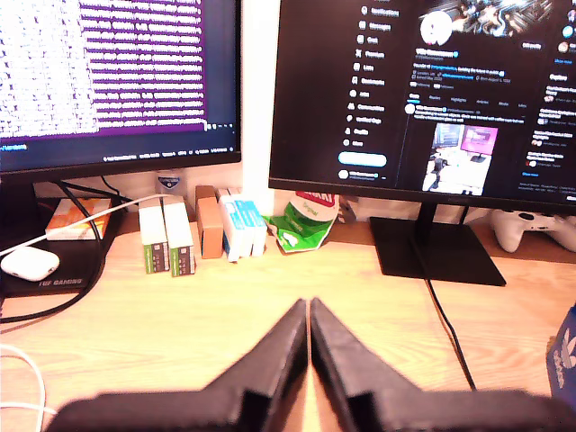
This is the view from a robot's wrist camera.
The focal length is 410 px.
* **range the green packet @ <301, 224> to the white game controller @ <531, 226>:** 40.1 cm.
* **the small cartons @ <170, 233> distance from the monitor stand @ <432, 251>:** 41.2 cm.
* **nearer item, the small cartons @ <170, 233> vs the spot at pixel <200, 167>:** The small cartons @ <170, 233>.
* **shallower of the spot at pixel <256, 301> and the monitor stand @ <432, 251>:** The spot at pixel <256, 301>.
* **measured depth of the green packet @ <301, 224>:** 68.4 cm.
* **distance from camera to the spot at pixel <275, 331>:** 10.6 cm.
